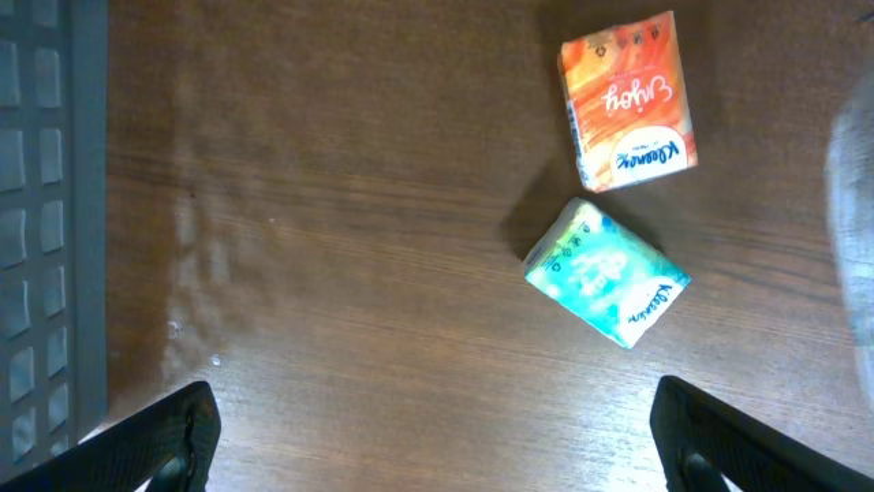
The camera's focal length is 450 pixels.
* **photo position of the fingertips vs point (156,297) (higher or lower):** lower
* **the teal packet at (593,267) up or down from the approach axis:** down
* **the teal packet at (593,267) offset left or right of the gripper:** 82 mm right
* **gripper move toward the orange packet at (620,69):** 87 mm right / 56 mm up / 156 mm forward
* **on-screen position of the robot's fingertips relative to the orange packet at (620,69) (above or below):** below
